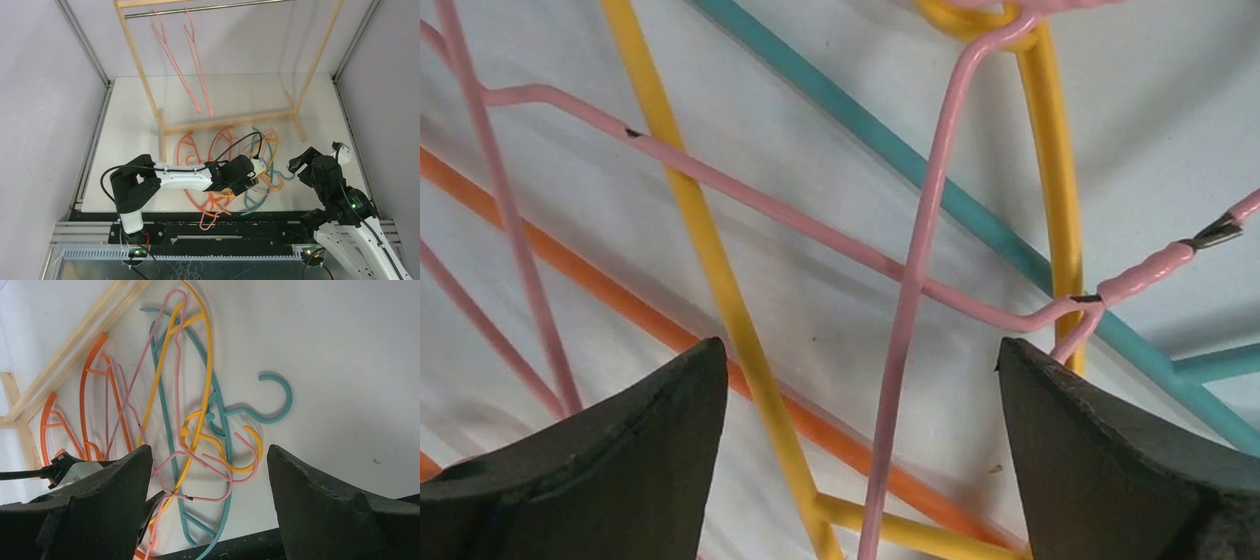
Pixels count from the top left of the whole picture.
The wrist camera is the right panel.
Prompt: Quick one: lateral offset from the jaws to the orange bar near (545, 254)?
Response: left by 9.8 cm

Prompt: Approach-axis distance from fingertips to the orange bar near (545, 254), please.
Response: ~4.5 cm

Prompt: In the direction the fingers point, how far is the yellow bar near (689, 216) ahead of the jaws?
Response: ~4.1 cm

